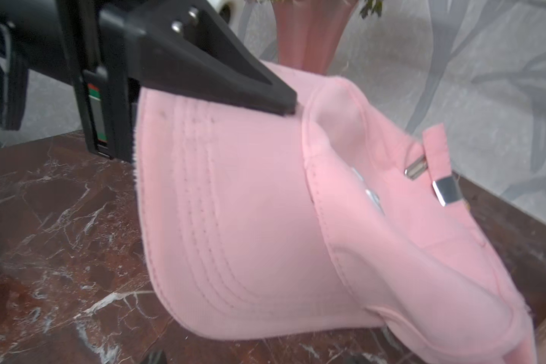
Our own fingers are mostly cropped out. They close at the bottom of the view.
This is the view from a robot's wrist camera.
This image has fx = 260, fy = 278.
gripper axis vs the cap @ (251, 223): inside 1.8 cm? no
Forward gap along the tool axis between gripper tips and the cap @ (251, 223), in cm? Estimated 3.6 cm.
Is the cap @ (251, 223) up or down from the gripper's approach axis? It's up.
